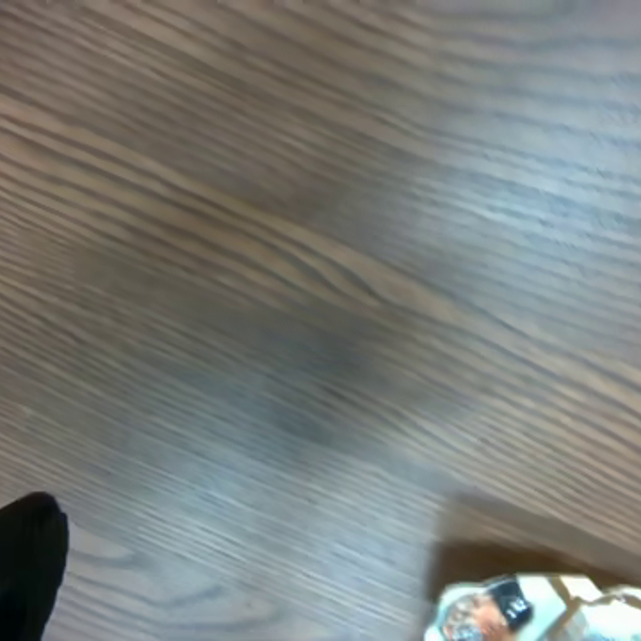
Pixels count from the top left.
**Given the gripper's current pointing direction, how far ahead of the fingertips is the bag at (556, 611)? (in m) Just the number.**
0.102

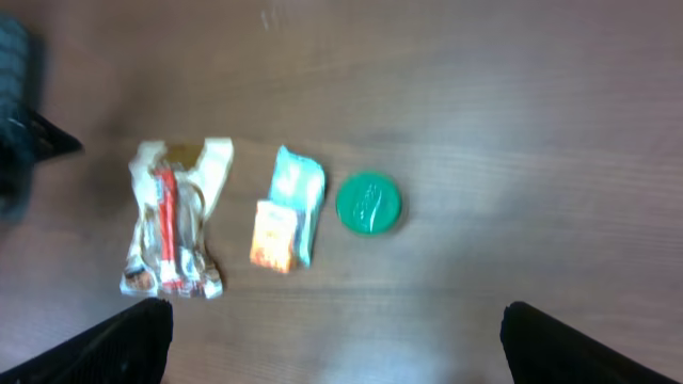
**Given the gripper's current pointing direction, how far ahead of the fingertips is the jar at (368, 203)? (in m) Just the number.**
0.230

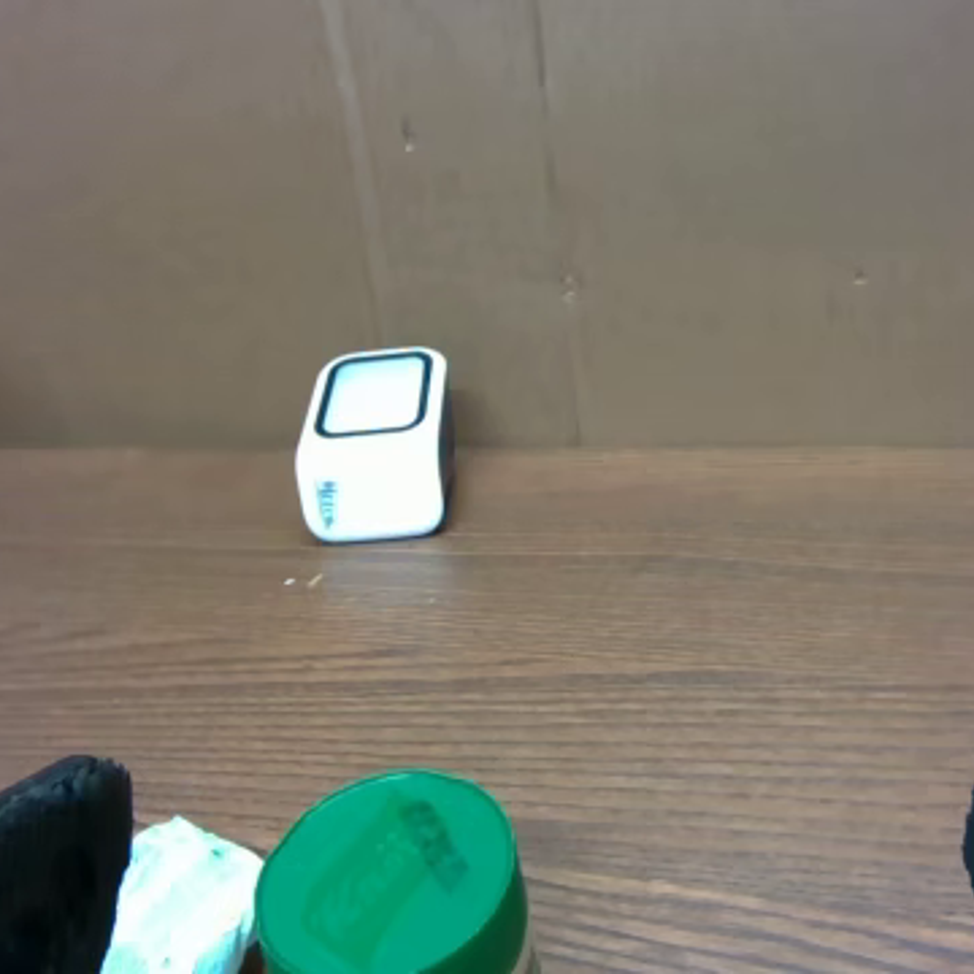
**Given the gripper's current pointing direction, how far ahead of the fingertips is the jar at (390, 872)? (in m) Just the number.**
0.086

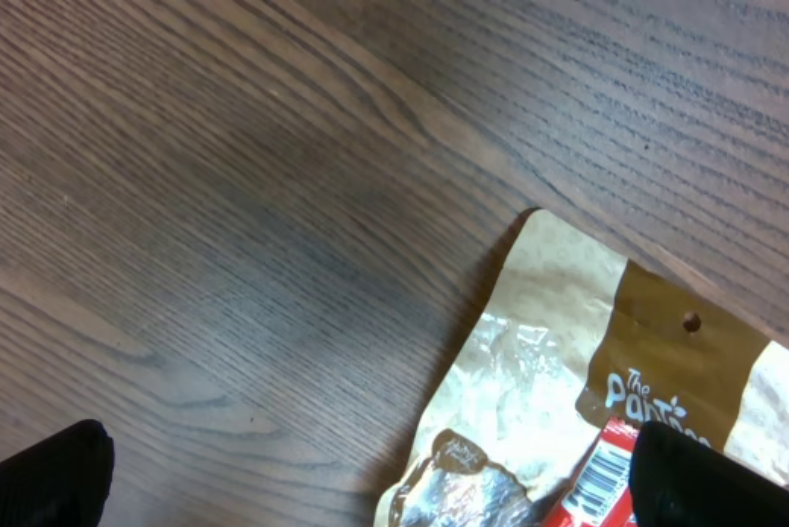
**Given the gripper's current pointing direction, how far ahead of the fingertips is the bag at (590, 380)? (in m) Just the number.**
0.082

